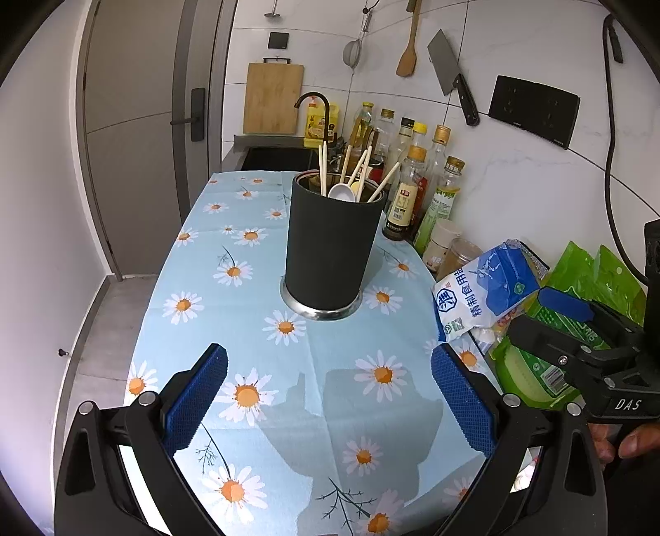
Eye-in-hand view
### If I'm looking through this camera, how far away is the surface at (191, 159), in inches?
Maybe 42.3 in.

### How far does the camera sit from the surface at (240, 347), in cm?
28.1 cm or so.

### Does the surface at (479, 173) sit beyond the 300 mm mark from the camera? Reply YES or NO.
YES

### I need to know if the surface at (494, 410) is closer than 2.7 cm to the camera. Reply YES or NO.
NO

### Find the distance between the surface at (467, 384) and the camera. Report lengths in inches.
It's roughly 3.0 in from the lens.

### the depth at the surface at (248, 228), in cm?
Estimated at 47.9 cm.

